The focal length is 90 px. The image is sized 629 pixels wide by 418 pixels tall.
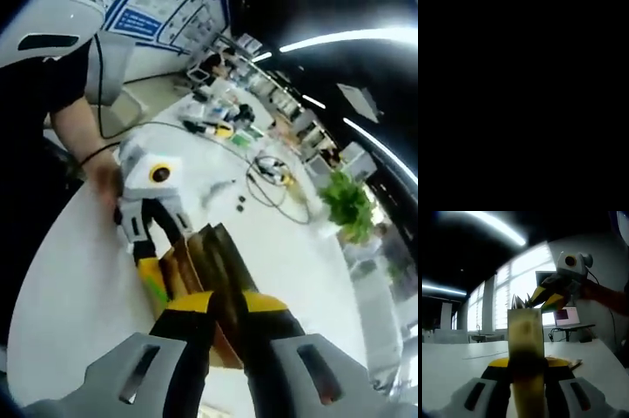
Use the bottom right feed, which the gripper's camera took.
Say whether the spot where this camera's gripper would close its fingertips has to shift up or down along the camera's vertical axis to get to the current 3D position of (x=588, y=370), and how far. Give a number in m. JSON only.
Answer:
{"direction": "down", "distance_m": 0.106}

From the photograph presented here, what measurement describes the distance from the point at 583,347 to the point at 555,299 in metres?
0.47

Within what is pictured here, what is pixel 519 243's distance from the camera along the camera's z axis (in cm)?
179.5

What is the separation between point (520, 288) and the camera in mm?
2110

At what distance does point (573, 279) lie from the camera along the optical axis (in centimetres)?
18.6

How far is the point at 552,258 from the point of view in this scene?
155.3 cm

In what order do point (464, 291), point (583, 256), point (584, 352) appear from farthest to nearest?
point (464, 291)
point (584, 352)
point (583, 256)

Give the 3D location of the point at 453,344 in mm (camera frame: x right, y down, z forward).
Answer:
(-751, 311, 696)

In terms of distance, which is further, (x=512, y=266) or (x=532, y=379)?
(x=512, y=266)

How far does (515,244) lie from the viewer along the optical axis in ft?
7.08

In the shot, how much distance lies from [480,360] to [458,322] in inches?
256.61

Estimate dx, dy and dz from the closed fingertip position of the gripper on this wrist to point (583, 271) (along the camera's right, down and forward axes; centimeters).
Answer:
(12.4, -14.7, 2.9)

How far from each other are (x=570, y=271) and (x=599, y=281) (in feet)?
4.36

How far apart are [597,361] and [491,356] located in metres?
0.48

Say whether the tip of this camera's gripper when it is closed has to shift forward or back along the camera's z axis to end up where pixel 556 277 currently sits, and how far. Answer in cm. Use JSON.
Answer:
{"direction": "forward", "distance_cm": 7.6}

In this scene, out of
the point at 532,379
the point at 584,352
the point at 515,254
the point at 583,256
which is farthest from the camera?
the point at 515,254

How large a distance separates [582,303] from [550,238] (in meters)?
1.68

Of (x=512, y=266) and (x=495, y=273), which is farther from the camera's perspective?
(x=495, y=273)

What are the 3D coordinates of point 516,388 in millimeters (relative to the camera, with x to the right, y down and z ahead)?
(-11, 84, 78)

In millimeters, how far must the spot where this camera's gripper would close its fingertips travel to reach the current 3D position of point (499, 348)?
643

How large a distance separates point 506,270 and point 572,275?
9.231ft

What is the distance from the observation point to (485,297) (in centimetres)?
311.2

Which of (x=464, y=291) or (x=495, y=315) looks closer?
(x=495, y=315)

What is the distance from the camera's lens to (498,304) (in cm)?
260.2

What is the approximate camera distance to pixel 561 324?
1.00 meters

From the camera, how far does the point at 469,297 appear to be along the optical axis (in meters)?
4.38

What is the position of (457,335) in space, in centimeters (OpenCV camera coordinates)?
(-87.3, 26.6, 90.4)
